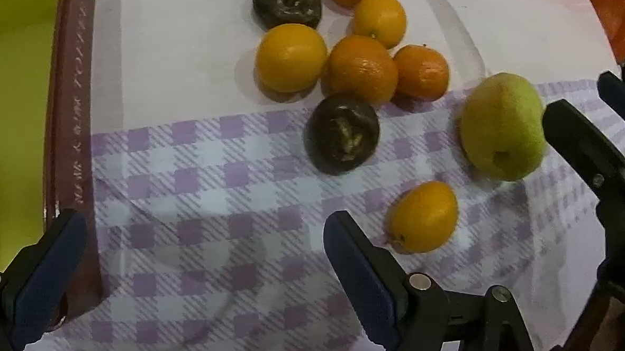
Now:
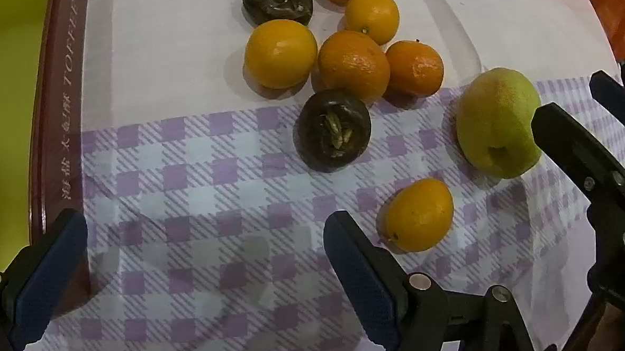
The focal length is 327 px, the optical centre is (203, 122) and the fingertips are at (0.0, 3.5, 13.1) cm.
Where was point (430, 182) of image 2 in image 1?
[436, 184]
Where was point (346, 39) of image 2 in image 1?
[356, 44]
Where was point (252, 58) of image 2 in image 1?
[262, 62]
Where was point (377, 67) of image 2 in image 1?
[385, 72]
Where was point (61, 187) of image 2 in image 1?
[73, 191]
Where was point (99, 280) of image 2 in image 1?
[110, 282]
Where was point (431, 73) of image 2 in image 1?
[437, 78]
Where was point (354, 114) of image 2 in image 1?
[364, 119]
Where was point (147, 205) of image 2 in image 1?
[159, 208]
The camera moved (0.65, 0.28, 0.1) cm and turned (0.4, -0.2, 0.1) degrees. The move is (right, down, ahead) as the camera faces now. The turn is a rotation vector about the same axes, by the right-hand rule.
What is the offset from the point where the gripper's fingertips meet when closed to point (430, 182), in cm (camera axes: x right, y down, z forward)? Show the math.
In image 1: (436, 184)
Lens distortion: too large to triangulate
Estimated depth: about 13.8 cm
Right of the camera: about 11.8 cm
Down from the camera: about 3.1 cm
From the fingertips = (right, down, depth) - fingertips = (11.8, 3.1, 13.8) - (0.0, 3.5, 13.1) = (11.8, -0.4, 0.7) cm
Would closing now pinch that exact spot? no
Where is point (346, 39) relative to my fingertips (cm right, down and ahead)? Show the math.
In image 1: (356, 44)
Lens distortion: too large to triangulate
Estimated depth: about 15.4 cm
Right of the camera: about 7.4 cm
Down from the camera: about -4.3 cm
From the fingertips = (right, down, depth) - fingertips = (7.4, -4.3, 15.4) - (0.0, 3.5, 13.1) = (7.4, -7.8, 2.3) cm
Would closing now pinch that exact spot? no
